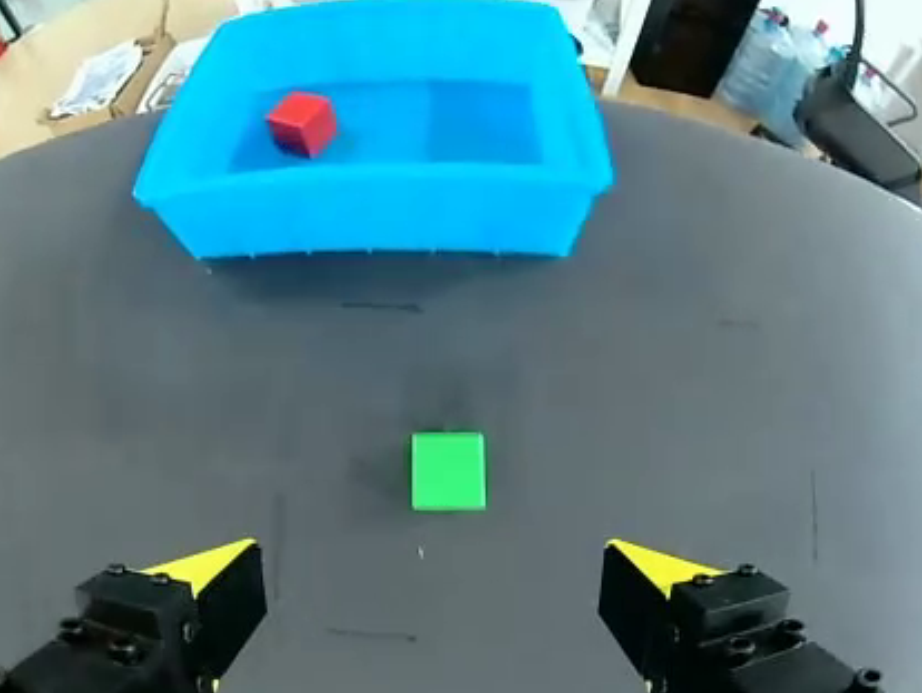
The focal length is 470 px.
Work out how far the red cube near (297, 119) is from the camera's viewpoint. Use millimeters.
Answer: 234 millimeters.
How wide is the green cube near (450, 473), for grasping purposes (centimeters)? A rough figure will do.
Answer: 3 centimeters.
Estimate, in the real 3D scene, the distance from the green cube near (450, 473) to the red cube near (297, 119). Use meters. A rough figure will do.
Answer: 0.22 meters.
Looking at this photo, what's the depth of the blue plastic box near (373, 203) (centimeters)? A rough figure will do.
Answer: 20 centimeters.
